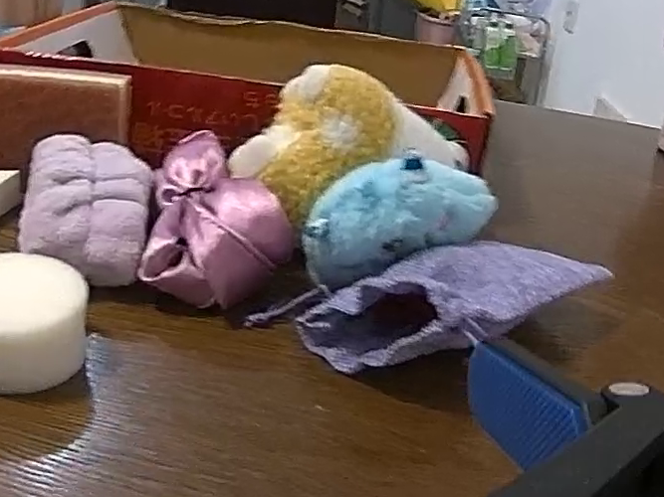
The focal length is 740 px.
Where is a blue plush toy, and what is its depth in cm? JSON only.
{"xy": [386, 211], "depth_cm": 30.7}
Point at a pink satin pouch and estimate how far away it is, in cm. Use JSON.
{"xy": [220, 238], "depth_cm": 32.1}
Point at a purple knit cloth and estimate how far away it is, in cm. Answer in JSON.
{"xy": [475, 291], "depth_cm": 29.2}
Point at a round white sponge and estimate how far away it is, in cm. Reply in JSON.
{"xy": [21, 304], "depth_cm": 26.7}
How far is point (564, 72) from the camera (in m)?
1.85
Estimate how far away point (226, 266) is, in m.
0.32
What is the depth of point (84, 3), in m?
3.79
